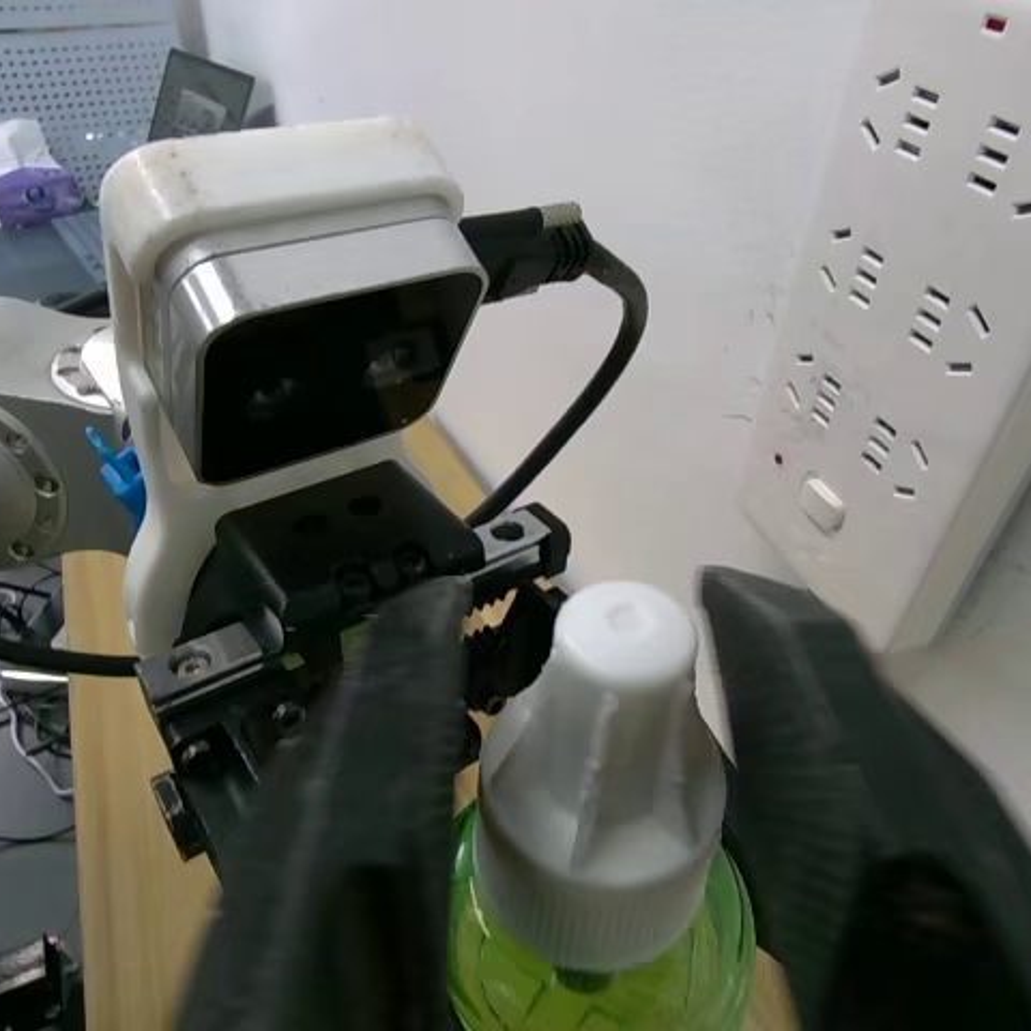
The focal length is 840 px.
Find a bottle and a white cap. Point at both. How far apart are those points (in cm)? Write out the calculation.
Bottle: pixel (598, 907), depth ≈ 8.2 cm
White cap: pixel (604, 778), depth ≈ 8.0 cm
Gap across the image ≈ 1.4 cm
Depth gap = 8.2 − 8.0 = 0.2 cm
Total distance = √(gap across the image² + depth gap²) = √(1.4² + 0.2²) = 1.4 cm
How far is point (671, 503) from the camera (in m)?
0.404
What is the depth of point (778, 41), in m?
0.282
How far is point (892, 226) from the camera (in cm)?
22.2
